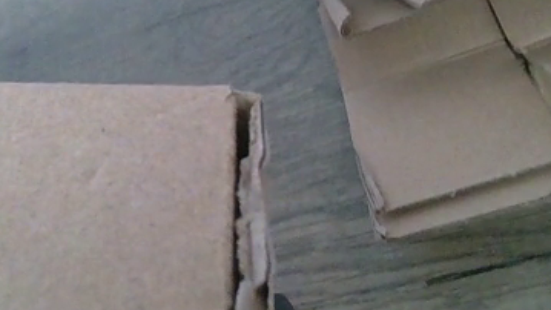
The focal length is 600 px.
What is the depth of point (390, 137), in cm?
18.9
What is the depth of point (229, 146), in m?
0.064
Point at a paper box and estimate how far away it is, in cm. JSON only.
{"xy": [458, 141], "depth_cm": 17.4}
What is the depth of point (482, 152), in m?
0.167
